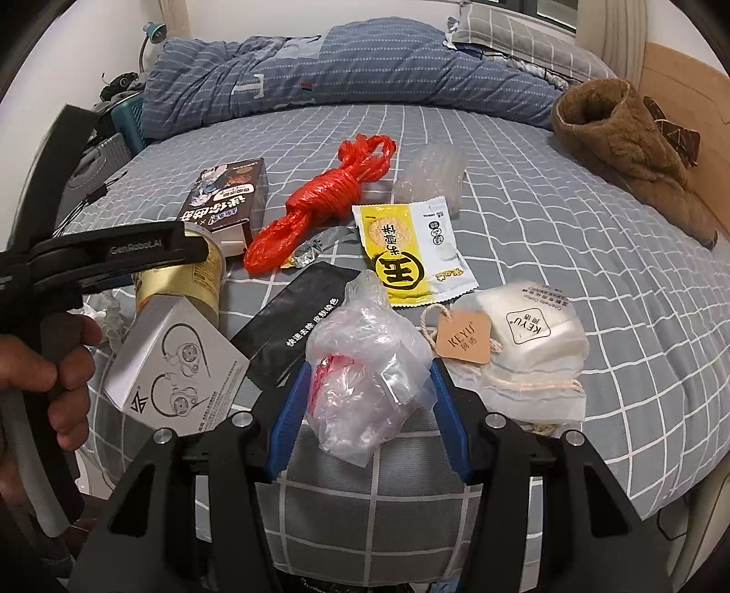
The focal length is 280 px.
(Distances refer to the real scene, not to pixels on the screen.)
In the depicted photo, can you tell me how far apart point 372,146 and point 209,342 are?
0.26 m

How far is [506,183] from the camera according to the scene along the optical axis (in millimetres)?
343

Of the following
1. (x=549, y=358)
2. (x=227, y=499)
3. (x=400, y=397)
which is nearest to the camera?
(x=227, y=499)

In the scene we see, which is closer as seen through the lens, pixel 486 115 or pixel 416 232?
pixel 416 232

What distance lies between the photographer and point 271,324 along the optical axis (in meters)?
0.20

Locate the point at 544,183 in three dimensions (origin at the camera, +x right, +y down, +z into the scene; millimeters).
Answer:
(272, -180, 356)

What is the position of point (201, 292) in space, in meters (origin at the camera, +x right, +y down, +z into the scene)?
(-0.112, -0.003, 0.161)

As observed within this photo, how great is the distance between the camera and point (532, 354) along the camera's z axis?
14.2cm

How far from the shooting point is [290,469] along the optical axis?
129mm

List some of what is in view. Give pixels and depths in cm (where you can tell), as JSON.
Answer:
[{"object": "yellow packet", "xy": [410, 251], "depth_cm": 23.5}, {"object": "clear plastic bag", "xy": [365, 360]}, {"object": "white earphone box", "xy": [177, 365], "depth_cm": 11.8}]

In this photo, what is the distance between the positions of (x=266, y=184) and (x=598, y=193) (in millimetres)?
531

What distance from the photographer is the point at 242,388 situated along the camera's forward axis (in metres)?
0.16

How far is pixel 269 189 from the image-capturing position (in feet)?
1.12

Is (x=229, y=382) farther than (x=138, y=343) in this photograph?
Yes

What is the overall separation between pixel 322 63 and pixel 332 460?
2.929 ft

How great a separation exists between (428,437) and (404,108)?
807 mm

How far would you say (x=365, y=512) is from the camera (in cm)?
11.6

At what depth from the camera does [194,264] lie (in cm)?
16.4
